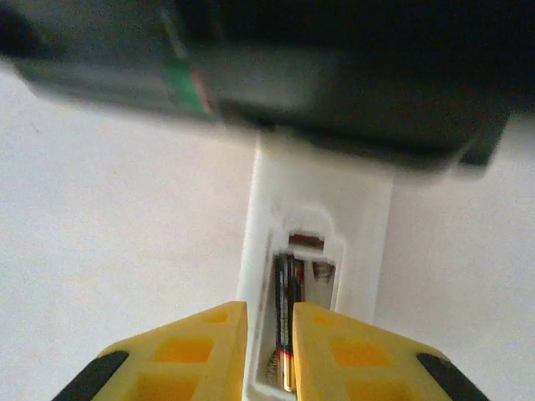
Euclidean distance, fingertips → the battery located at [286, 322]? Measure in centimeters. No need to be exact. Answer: I estimate 2cm.
